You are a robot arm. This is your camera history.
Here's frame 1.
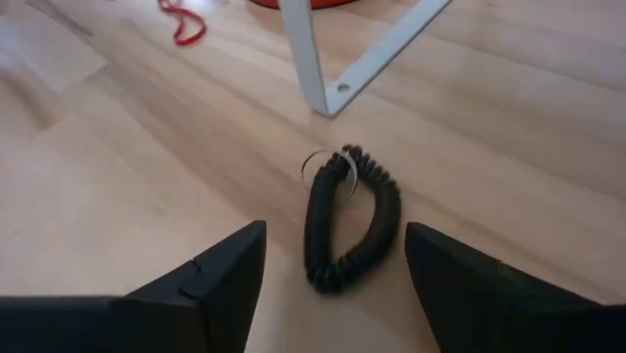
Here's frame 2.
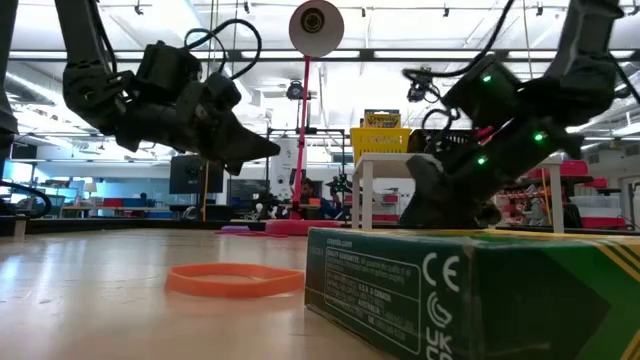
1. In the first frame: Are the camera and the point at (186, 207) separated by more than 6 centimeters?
Yep.
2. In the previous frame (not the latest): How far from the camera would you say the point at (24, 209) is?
16.5 centimeters.
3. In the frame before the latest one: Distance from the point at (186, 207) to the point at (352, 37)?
13.7 centimeters.
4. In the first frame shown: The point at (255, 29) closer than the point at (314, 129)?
Nope.
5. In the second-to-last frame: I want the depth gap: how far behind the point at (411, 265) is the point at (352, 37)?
9.4 centimeters.
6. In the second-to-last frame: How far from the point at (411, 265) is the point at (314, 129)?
8.3 centimeters.
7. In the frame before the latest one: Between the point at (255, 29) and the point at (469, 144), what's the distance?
16.1 centimeters.
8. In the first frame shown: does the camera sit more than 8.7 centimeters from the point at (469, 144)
Yep.
